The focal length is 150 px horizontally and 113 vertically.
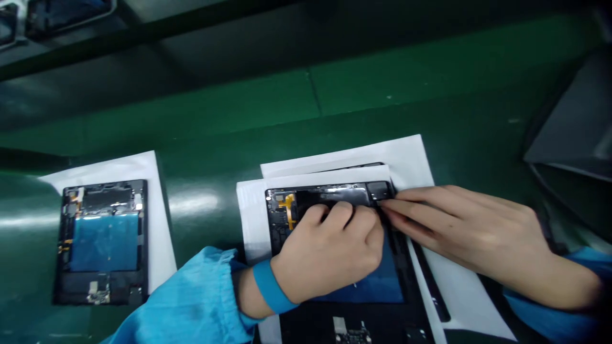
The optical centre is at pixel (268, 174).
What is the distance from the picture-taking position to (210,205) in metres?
0.23

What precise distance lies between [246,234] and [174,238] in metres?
0.12

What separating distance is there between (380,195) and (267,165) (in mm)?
153

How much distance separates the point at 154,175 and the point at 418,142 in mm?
369

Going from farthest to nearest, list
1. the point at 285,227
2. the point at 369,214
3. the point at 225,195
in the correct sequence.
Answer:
the point at 225,195, the point at 285,227, the point at 369,214

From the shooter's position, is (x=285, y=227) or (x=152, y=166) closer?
(x=285, y=227)

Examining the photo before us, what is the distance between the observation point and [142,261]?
23.0cm

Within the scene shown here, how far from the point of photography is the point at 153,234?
235 mm

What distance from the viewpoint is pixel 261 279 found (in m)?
0.15

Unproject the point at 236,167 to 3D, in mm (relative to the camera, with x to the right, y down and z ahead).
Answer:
(-49, -15, 237)

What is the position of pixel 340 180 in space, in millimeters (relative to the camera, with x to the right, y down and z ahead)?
(95, 10, 202)

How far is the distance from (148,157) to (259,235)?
0.24m

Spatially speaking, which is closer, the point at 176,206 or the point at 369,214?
the point at 369,214

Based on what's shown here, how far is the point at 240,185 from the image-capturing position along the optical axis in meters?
0.23

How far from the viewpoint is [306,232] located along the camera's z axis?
0.15m

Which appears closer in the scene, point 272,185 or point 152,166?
point 272,185

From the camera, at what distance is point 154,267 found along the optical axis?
226 mm

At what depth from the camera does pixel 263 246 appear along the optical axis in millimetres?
203

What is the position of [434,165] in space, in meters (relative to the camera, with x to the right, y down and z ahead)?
(0.229, -0.016, 0.213)

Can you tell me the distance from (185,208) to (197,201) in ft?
0.07

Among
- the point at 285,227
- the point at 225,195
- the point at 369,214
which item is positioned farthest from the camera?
the point at 225,195

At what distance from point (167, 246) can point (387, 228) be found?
0.984 feet

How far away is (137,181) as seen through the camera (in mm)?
254
